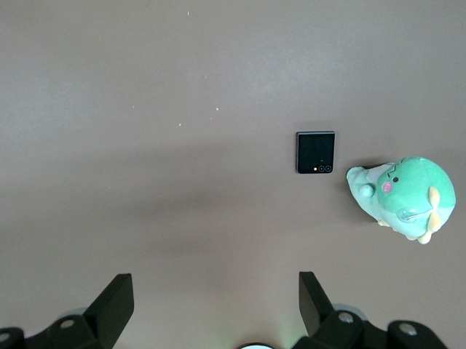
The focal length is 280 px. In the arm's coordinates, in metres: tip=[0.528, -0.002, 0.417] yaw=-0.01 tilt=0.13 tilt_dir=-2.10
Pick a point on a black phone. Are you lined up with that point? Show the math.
Black phone: pixel (314, 145)
Going straight down, the gripper lands at: (240, 158)
Offset right in the picture ≈ 0.149 m
Offset up in the picture ≈ 0.026 m
Picture right, in the arm's axes = (cos(yaw), sin(yaw)) = (cos(-0.01), sin(-0.01)) = (1.000, -0.010)
Picture up, in the arm's axes = (-sin(yaw), cos(yaw)) = (0.010, 1.000)
Move = offset right × picture right + offset up × picture up = 0.149 × (1.000, -0.010) + 0.026 × (0.010, 1.000) = (0.149, 0.025) m
Goal = tip + move = (0.528, -0.002) + (0.149, 0.025) = (0.677, 0.023) m
Distance to move = √(0.149² + 0.025²) = 0.151 m
Lined up (within 0.02 m)? 0.151 ≥ 0.02, so no
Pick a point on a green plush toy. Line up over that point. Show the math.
Green plush toy: pixel (408, 193)
Going straight down, the gripper lands at: (240, 158)
Offset right in the picture ≈ 0.251 m
Offset up in the picture ≈ -0.024 m
Picture right, in the arm's axes = (cos(yaw), sin(yaw)) = (cos(-0.01), sin(-0.01)) = (1.000, -0.010)
Picture up, in the arm's axes = (-sin(yaw), cos(yaw)) = (0.010, 1.000)
Move = offset right × picture right + offset up × picture up = 0.251 × (1.000, -0.010) + (-0.024) × (0.010, 1.000) = (0.251, -0.027) m
Goal = tip + move = (0.528, -0.002) + (0.251, -0.027) = (0.779, -0.029) m
Distance to move = √(0.251² + (-0.027)²) = 0.252 m
Lined up already (within 0.02 m)? 0.252 ≥ 0.02, so no
